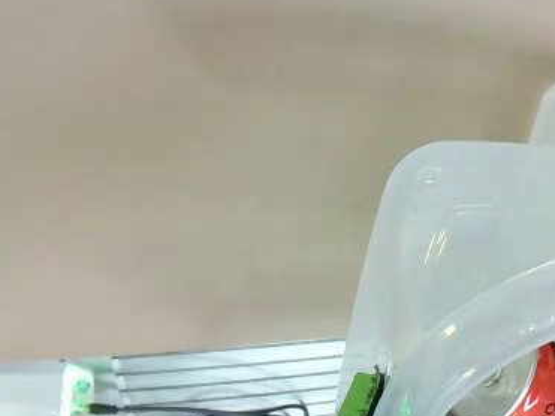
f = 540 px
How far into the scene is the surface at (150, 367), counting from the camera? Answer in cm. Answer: Roughly 63.2 centimetres.
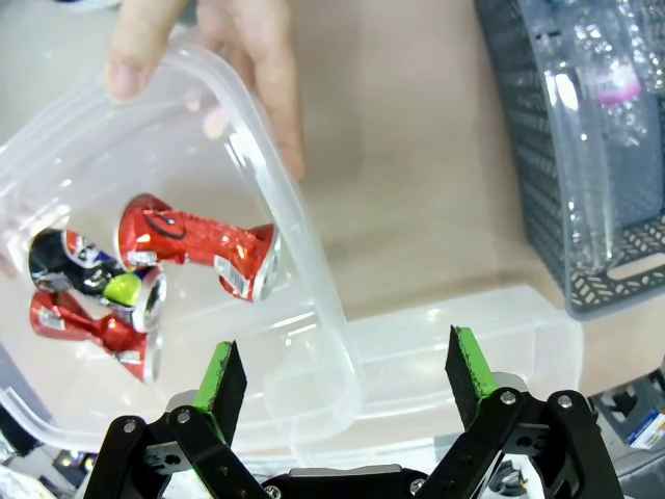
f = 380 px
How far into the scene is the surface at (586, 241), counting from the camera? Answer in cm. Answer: Roughly 34.3 centimetres.
